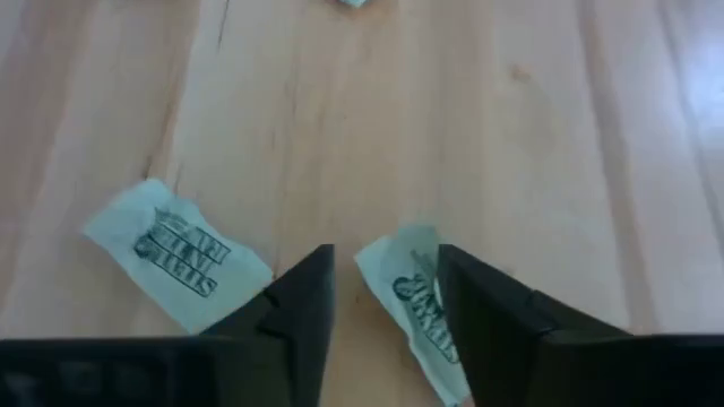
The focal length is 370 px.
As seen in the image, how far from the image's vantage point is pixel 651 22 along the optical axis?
0.179 meters

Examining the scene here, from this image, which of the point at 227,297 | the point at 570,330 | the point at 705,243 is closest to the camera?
the point at 570,330

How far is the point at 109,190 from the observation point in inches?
5.36

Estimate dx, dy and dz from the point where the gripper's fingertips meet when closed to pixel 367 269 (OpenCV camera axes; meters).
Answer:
(-0.008, 0.006, 0.025)

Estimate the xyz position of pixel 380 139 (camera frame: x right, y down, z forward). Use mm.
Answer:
(8, -25, 150)

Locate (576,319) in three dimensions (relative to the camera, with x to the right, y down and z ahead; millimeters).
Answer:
(40, 21, 67)

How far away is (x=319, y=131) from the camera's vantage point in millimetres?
149

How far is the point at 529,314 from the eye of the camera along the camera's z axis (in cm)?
6.8

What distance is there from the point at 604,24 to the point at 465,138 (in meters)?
0.098

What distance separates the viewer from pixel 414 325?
127 mm

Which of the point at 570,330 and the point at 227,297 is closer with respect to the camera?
the point at 570,330

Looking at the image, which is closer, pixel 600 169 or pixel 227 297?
pixel 227 297

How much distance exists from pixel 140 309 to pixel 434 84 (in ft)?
0.469

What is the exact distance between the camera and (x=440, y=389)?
124mm

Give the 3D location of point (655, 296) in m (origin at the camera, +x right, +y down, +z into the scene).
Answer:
(0.112, 0.036, 0.139)

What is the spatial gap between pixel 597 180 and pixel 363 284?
0.106 m

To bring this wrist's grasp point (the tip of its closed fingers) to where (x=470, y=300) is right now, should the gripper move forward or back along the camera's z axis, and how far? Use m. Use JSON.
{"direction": "back", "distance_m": 0.021}

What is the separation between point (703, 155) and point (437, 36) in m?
0.127

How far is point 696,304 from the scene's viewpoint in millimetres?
139

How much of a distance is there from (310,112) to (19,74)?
11.8cm

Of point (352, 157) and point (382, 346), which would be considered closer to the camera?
point (382, 346)

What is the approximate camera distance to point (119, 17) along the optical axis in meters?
0.159

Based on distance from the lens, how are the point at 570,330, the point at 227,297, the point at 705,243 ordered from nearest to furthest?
the point at 570,330, the point at 227,297, the point at 705,243

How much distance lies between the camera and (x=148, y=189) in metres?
0.130

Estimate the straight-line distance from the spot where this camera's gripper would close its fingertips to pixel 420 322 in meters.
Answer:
0.031

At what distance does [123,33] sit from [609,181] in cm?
21.4

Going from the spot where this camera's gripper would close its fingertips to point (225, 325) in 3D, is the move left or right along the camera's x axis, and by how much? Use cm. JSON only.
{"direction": "left", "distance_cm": 3.3}
